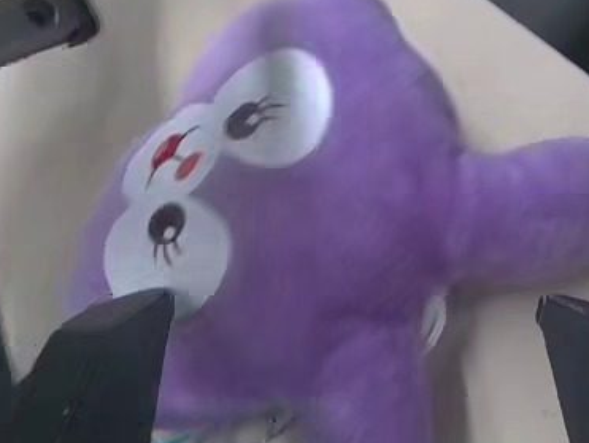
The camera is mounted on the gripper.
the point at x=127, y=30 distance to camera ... 275 mm
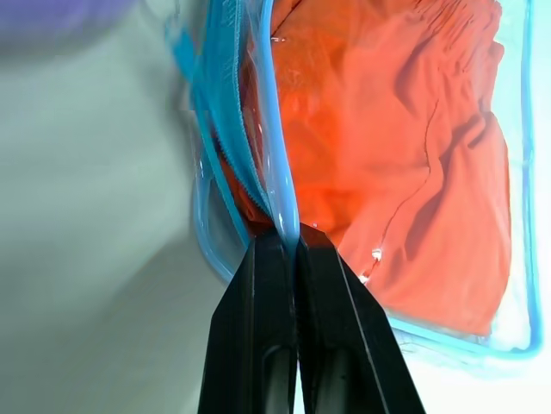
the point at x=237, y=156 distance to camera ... 94 mm
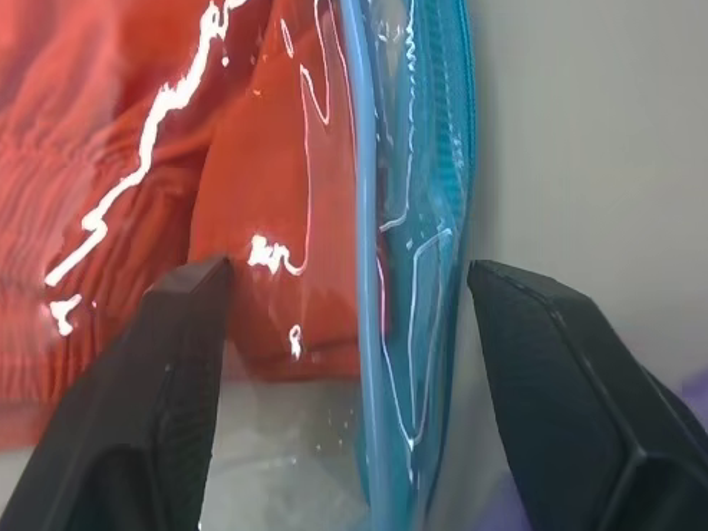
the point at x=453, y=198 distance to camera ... 114 mm
